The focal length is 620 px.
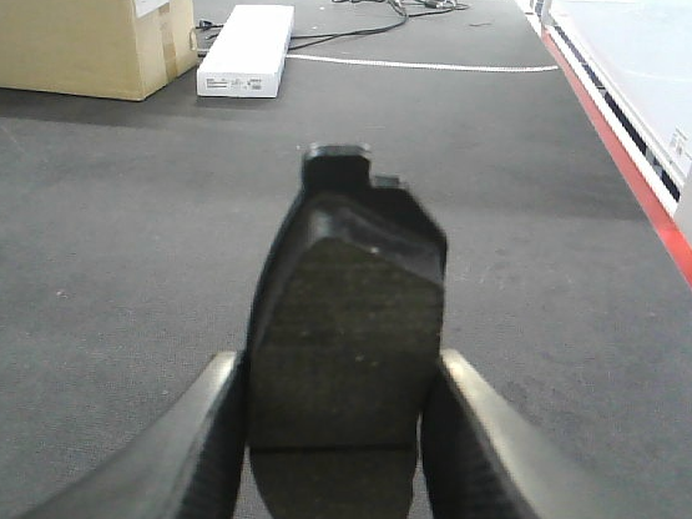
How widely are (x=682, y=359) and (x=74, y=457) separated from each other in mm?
472

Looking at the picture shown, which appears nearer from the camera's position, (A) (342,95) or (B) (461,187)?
(B) (461,187)

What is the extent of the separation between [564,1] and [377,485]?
5.909 ft

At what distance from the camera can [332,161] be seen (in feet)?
0.363

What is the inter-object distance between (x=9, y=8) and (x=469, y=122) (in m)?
0.750

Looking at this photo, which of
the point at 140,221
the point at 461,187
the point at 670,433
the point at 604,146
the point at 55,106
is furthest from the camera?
the point at 55,106

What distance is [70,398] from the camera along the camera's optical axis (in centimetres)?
46.1

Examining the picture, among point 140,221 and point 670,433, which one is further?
point 140,221

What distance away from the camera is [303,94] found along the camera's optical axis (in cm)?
106.8

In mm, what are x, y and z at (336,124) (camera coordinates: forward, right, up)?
(954, -16, 212)

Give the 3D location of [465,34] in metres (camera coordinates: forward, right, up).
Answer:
(1.461, 0.285, 0.537)

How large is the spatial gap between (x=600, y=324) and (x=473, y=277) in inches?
4.78

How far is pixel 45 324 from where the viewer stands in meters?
0.531

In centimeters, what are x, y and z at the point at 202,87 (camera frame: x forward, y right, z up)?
(103.6, -24.4, 29.2)

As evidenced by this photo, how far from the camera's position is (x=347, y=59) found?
49.77 inches

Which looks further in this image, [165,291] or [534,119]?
[534,119]

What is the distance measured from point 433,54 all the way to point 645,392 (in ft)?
3.237

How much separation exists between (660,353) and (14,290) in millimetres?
574

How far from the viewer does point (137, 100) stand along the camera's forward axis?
1009mm

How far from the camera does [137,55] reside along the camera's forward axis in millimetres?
973

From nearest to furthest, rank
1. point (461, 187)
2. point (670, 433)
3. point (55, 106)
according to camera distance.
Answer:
point (670, 433) → point (461, 187) → point (55, 106)

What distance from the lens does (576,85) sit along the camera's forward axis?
114.3 cm

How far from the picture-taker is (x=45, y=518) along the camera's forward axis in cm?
7.1
